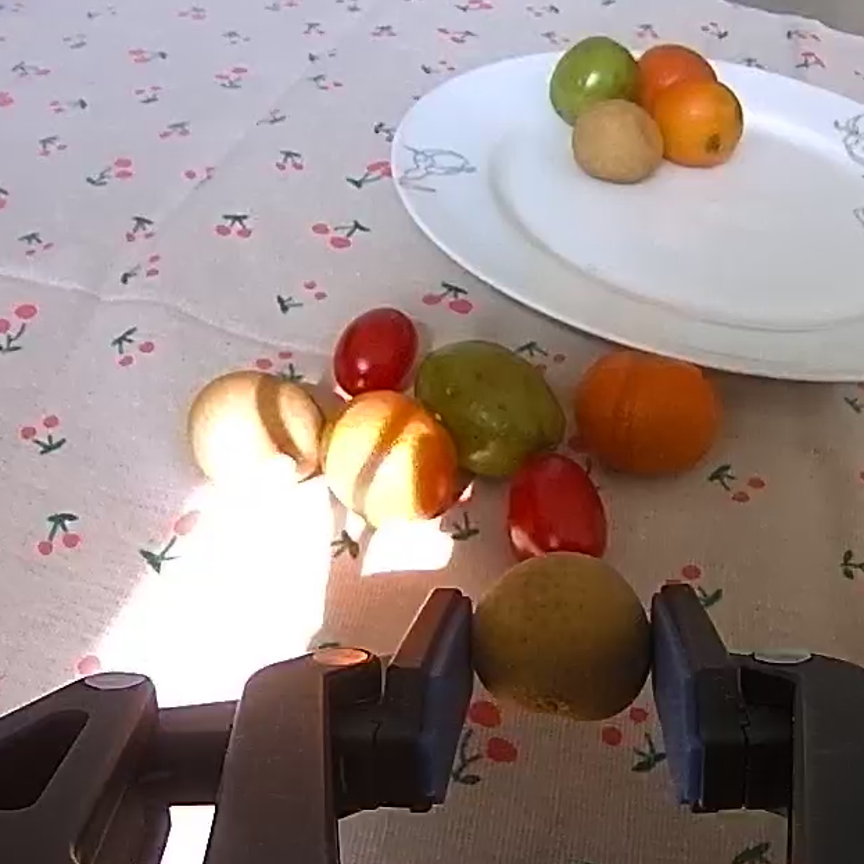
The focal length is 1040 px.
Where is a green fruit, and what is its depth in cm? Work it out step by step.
Position in the image: (487, 395)
Edge pixels: (450, 344), (527, 457)
Size in the image = sqrt((527 - 450)^2 + (457 - 344)^2) = 137 px
Real size: about 3.1 cm
Distance from the camera = focal length * real size / size in the image = 1040 * 3.1 / 137 = 23.5 cm
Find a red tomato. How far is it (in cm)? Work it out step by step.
Position in the image: (556, 508)
Edge pixels: (507, 506), (602, 504)
Size in the image = sqrt((602 - 507)^2 + (506 - 504)^2) = 95 px
Real size: about 2.0 cm
Distance from the camera = focal length * real size / size in the image = 1040 * 2.0 / 95 = 21.9 cm
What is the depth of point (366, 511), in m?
0.211
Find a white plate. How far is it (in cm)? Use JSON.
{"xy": [842, 246], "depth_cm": 32.4}
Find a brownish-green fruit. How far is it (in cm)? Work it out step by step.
Position in the image: (556, 640)
Edge pixels: (560, 554), (560, 714)
Size in the image = 714 - 554 = 160 px
Real size: about 2.3 cm
Distance from the camera = focal length * real size / size in the image = 1040 * 2.3 / 160 = 14.9 cm
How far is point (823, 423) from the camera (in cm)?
26.5
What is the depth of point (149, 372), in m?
0.245
